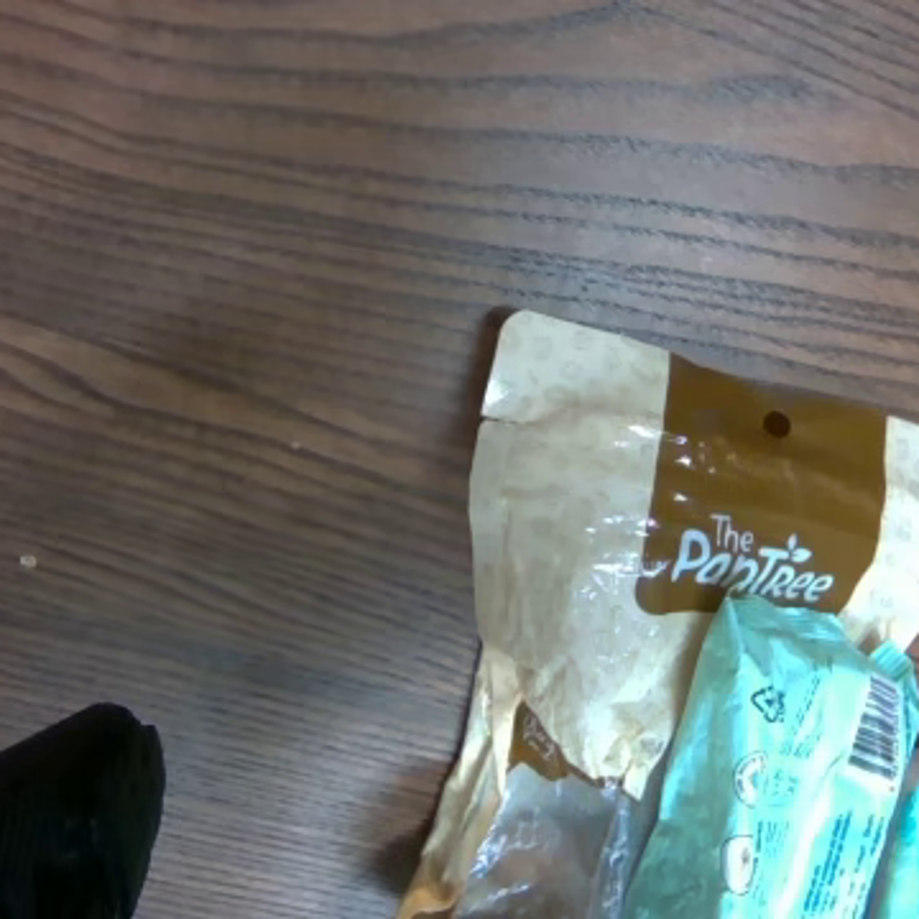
### Measuring sideways from the teal packet at (800, 723), which edge of the frame, left or right, could a ruler reach only in the longest distance?
Left

### If an object at the centre and the teal packet at (800, 723) were listed from left to right, would the teal packet at (800, 723) be listed before or after the centre object?
After

### Which side of the cream-and-brown snack bag at (682, 486) would you tap to send it away from the middle of the picture, right or left?
Left

### Would taping a card over the right half of the image leave the cream-and-brown snack bag at (682, 486) mostly uncovered?
No

